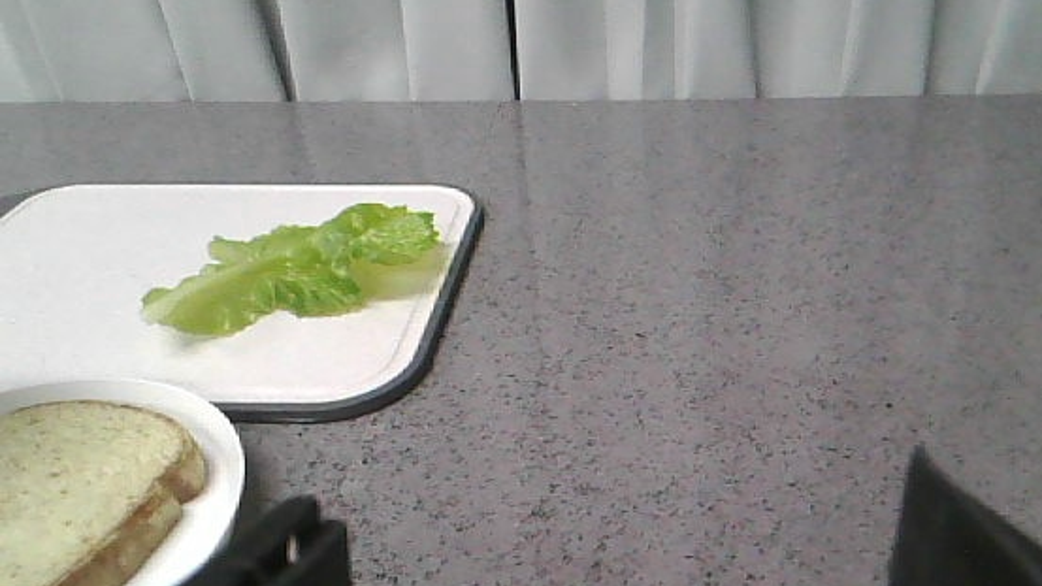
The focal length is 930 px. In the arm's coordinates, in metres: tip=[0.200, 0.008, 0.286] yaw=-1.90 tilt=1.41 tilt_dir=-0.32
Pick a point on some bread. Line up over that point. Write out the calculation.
Bread: pixel (98, 475)
Where the gripper would land: below the picture
Offset right in the picture ≈ -0.208 m
Offset up in the picture ≈ 0.195 m
Picture right, in the arm's axes = (cos(yaw), sin(yaw)) = (cos(-1.90), sin(-1.90)) = (-0.323, -0.946)
Picture up, in the arm's axes = (-sin(yaw), cos(yaw)) = (0.946, -0.323)
Move = offset right · picture right + offset up · picture up = -0.208 · (-0.323, -0.946) + 0.195 · (0.946, -0.323) = (0.252, 0.134) m
Target = tip + move = (0.200, 0.008) + (0.252, 0.134) = (0.452, 0.142) m
Length of the move = √(0.252² + 0.134²) = 0.285 m
Already lined up (within 0.02 m)? 0.285 ≥ 0.02, so no
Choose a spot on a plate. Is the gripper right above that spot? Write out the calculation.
Plate: pixel (202, 530)
Where the gripper would land: below the picture
Offset right in the picture ≈ -0.165 m
Offset up in the picture ≈ 0.178 m
Picture right, in the arm's axes = (cos(yaw), sin(yaw)) = (cos(-1.90), sin(-1.90)) = (-0.323, -0.946)
Picture up, in the arm's axes = (-sin(yaw), cos(yaw)) = (0.946, -0.323)
Move = offset right · picture right + offset up · picture up = -0.165 · (-0.323, -0.946) + 0.178 · (0.946, -0.323) = (0.222, 0.099) m
Target = tip + move = (0.200, 0.008) + (0.222, 0.099) = (0.422, 0.107) m
Length of the move = √(0.222² + 0.099²) = 0.243 m
Lined up (within 0.02 m)? 0.243 ≥ 0.02, so no
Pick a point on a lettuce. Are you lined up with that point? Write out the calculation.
Lettuce: pixel (308, 272)
Where the gripper would land: below the picture
Offset right in the picture ≈ -0.172 m
Offset up in the picture ≈ 0.357 m
Picture right, in the arm's axes = (cos(yaw), sin(yaw)) = (cos(-1.90), sin(-1.90)) = (-0.323, -0.946)
Picture up, in the arm's axes = (-sin(yaw), cos(yaw)) = (0.946, -0.323)
Move = offset right · picture right + offset up · picture up = -0.172 · (-0.323, -0.946) + 0.357 · (0.946, -0.323) = (0.393, 0.047) m
Target = tip + move = (0.200, 0.008) + (0.393, 0.047) = (0.593, 0.055) m
Length of the move = √(0.393² + 0.047²) = 0.396 m
Lined up (within 0.02 m)? 0.396 ≥ 0.02, so no
